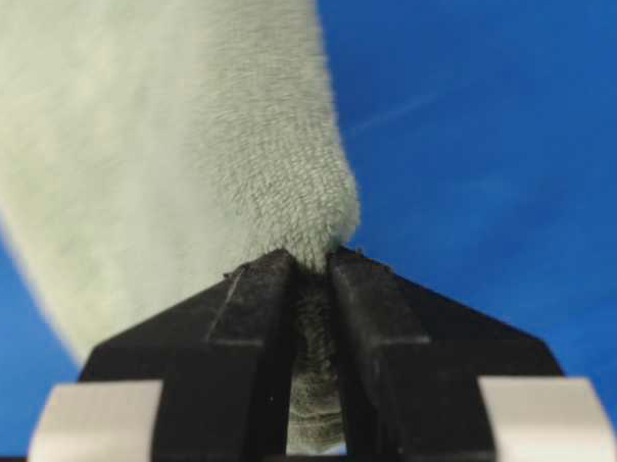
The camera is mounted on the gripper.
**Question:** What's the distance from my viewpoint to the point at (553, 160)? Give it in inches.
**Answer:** I'd say 17.3 in.

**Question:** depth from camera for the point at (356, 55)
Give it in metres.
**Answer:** Maybe 0.454 m.

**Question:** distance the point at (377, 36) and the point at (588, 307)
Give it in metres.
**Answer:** 0.226 m or so.

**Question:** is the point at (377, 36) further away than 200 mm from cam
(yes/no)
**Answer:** yes

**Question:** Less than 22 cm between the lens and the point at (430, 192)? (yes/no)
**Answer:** no

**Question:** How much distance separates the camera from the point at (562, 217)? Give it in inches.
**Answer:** That's 16.9 in.

